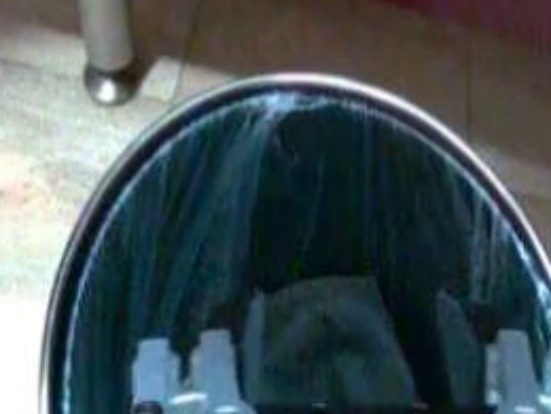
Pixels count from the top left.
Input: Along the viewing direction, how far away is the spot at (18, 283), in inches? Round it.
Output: Roughly 24 in.
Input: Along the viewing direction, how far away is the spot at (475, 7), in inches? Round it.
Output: Roughly 20 in.
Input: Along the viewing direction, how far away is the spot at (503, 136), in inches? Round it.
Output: Roughly 28 in.
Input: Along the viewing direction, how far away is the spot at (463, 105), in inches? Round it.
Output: Roughly 29 in.
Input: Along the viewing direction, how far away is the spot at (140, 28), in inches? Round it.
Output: Roughly 29 in.
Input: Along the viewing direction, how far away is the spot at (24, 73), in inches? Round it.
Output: Roughly 27 in.
